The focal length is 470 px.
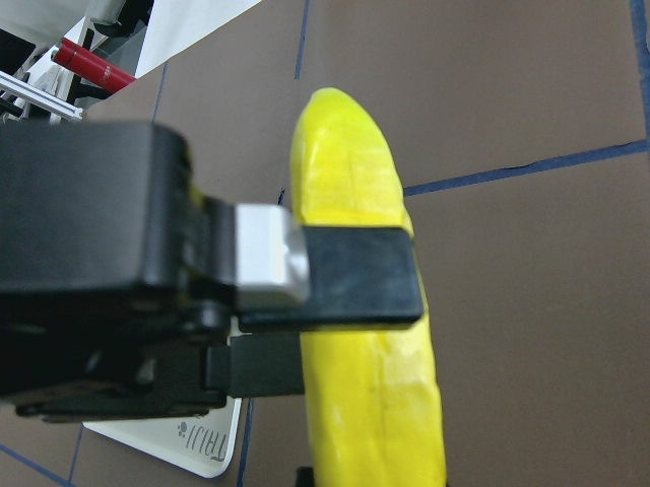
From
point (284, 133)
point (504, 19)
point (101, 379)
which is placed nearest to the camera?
point (101, 379)

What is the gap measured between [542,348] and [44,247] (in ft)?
1.193

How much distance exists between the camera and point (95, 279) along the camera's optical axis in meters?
0.066

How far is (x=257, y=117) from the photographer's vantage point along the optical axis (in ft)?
2.270

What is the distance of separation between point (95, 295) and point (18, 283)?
0.010 metres

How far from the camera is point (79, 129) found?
7.4 centimetres

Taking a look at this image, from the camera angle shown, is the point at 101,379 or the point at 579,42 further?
the point at 579,42

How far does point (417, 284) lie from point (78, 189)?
67 mm

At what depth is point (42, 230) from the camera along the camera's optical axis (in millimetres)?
67

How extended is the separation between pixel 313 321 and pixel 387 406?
34 millimetres

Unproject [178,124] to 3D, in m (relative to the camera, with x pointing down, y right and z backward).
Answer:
(-0.213, -0.268, -0.850)

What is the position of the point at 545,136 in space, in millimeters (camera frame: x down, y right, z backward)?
(-90, 188, -401)

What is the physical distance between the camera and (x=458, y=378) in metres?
0.391

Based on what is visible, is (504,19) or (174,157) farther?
(504,19)

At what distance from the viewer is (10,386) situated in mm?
89

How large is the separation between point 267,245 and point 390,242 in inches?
1.14

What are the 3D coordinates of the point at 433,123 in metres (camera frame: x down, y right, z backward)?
(-0.122, 0.110, -0.483)

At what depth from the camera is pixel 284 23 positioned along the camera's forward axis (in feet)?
2.345

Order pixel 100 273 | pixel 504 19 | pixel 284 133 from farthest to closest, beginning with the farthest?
pixel 284 133
pixel 504 19
pixel 100 273

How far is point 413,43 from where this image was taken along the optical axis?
53.1 cm

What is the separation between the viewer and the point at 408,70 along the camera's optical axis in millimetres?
525

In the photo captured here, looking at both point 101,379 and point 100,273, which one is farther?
point 101,379

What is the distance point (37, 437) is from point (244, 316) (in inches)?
38.99
